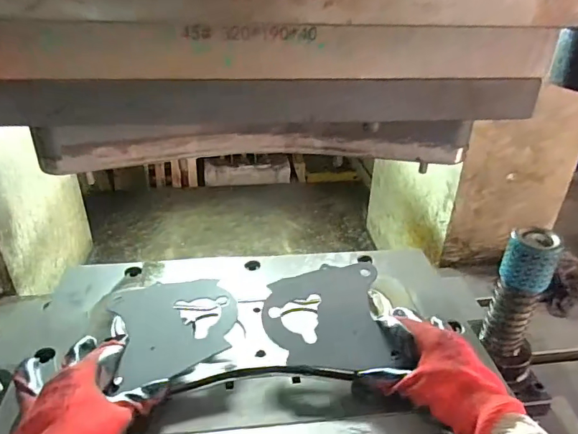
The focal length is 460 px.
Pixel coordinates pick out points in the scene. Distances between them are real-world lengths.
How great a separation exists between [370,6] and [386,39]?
0.09m

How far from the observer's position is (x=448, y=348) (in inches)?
15.35

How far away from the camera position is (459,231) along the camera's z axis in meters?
1.03

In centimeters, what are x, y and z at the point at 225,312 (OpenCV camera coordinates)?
(-6.6, 9.9, 46.9)

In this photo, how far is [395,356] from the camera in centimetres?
44.1

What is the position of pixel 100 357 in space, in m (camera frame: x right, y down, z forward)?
(-0.164, 0.123, 0.398)

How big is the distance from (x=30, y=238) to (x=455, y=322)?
922 millimetres

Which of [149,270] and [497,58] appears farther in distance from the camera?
[149,270]

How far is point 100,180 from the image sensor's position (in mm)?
2072

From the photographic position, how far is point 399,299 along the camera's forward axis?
544 mm

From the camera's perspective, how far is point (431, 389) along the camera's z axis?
380mm

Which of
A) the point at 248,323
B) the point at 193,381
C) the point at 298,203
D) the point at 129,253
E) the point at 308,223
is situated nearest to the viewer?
the point at 193,381

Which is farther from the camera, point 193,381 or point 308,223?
point 308,223

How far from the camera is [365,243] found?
156.9cm

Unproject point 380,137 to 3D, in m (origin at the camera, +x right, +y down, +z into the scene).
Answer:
(0.065, -0.056, 0.321)

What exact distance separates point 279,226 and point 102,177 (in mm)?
912

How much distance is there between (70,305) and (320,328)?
0.937 ft

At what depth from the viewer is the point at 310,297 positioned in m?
0.49

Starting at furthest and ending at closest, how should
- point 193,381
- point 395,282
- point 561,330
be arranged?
point 561,330 > point 395,282 > point 193,381

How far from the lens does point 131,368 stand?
16.93 inches

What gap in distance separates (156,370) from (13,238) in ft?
2.24

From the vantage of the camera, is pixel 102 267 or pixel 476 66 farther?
pixel 102 267

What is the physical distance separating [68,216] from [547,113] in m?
1.21
